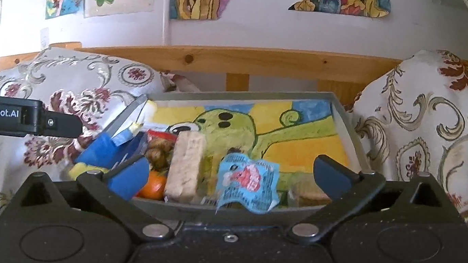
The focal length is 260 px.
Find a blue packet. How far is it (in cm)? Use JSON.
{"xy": [246, 181], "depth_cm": 23.5}
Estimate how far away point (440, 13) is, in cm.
42.9
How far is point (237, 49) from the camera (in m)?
0.51
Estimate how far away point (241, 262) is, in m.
0.05
